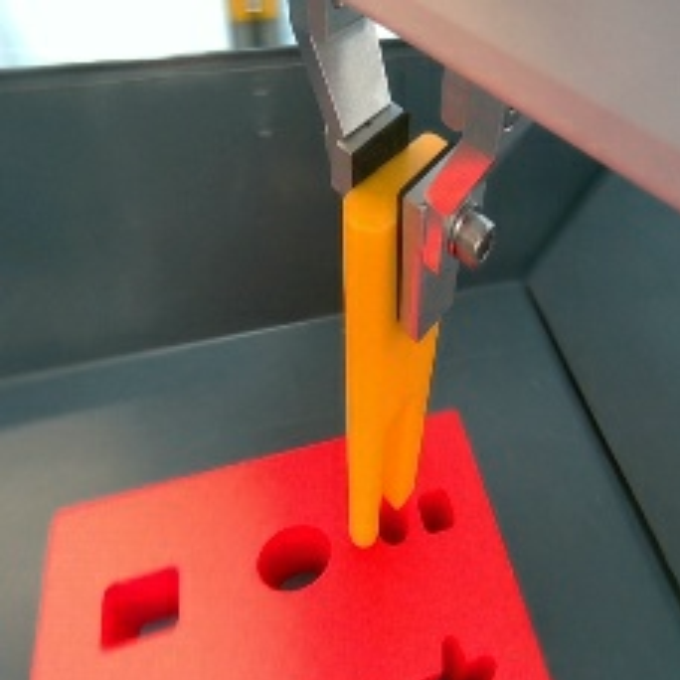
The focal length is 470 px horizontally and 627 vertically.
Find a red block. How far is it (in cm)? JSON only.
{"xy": [228, 612], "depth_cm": 22.3}
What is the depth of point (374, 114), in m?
0.127
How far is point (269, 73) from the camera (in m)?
0.294
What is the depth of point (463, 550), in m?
0.246
